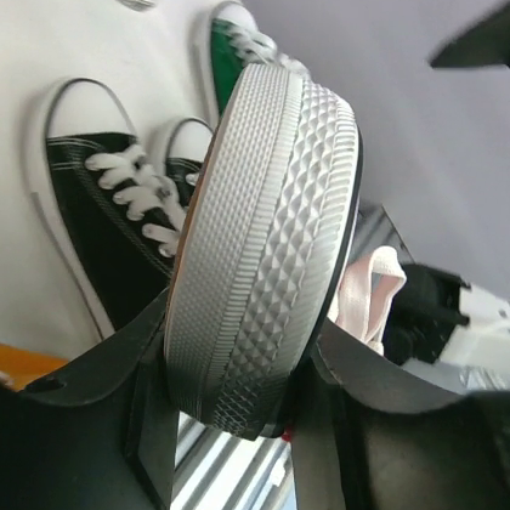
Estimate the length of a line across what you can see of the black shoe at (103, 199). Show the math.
Actual size ≈ 8.3 cm
Endpoints: (47, 228), (155, 174)
Size in pixels = √((155 − 47)² + (228 − 174)²) = 121 px
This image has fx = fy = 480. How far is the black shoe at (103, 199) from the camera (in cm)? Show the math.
Distance = focal length × actual size ÷ size in pixels = 480 × 8.3 ÷ 121 = 32.9 cm
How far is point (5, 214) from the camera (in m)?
0.322
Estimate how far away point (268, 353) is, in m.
0.078
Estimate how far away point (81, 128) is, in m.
0.339
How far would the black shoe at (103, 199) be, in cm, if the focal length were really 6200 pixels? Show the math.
Distance = focal length × actual size ÷ size in pixels = 6200 × 8.3 ÷ 121 = 425.3 cm
